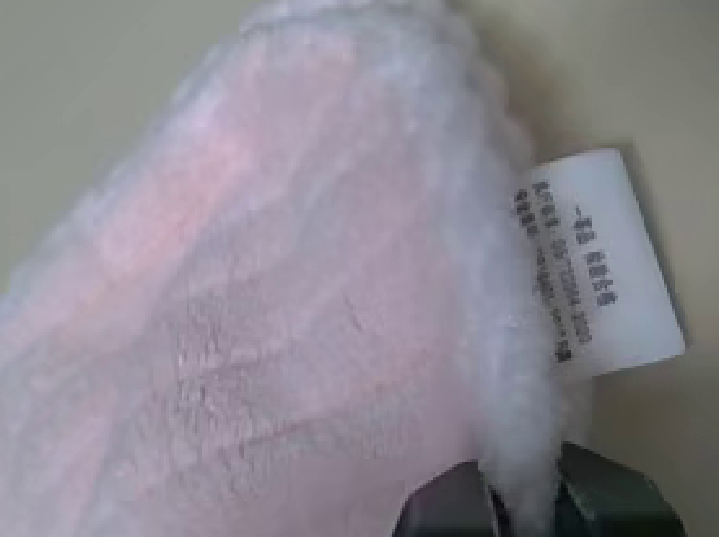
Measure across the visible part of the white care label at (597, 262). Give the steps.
Actual span ≈ 2.4 cm
Edge pixels: (568, 155), (628, 370)
Apparent span = √((628 − 568)² + (370 − 155)²) = 223 px
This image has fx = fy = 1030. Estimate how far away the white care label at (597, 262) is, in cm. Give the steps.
Depth = focal length × actual span / apparent span = 1030 × 2.4 / 223 = 11.1 cm
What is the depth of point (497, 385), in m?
0.090
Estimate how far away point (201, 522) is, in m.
0.121
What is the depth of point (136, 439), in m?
0.133
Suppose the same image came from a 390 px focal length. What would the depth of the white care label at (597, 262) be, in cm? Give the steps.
Depth = focal length × actual span / apparent span = 390 × 2.4 / 223 = 4.2 cm
